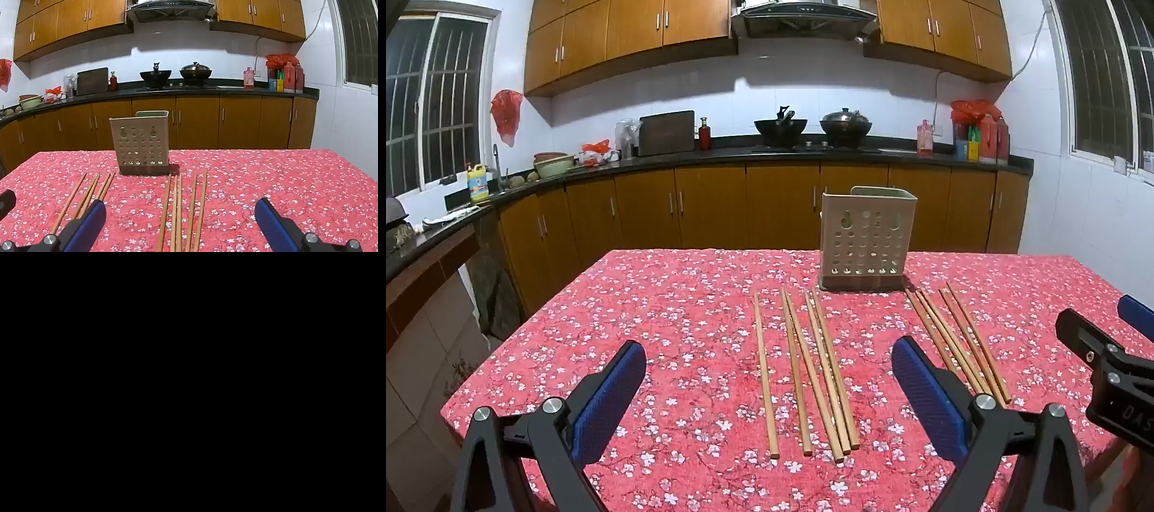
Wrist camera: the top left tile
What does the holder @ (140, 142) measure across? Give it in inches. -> 5.3
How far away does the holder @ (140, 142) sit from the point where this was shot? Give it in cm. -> 40.6
